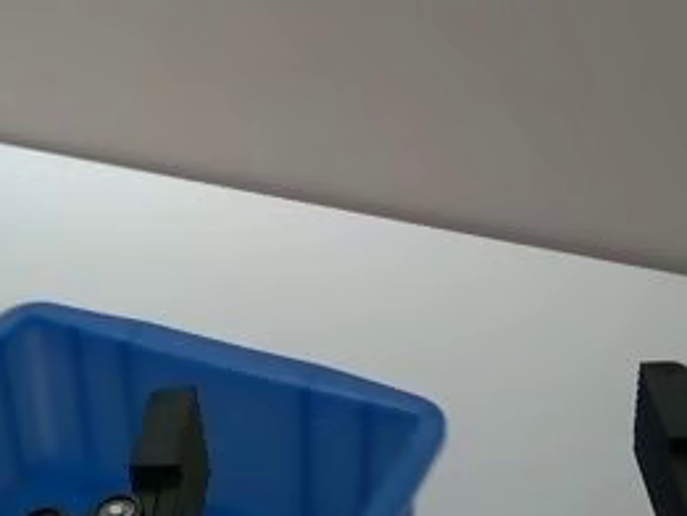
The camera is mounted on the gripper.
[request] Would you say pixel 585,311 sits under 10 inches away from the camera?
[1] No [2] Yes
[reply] 1
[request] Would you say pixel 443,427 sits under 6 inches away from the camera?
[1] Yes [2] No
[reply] 2
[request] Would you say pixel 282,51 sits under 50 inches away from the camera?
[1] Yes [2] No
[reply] 1
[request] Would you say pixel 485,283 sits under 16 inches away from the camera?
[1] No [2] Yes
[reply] 1
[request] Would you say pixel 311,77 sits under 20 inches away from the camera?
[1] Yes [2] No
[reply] 2
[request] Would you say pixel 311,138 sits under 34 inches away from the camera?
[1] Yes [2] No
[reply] 1
